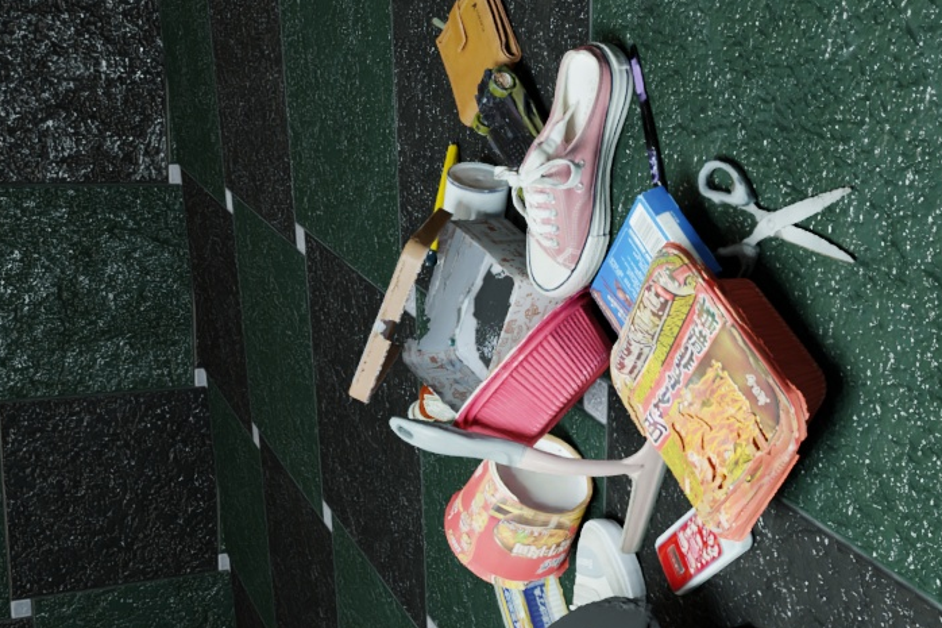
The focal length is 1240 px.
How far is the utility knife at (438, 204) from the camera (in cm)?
136.7
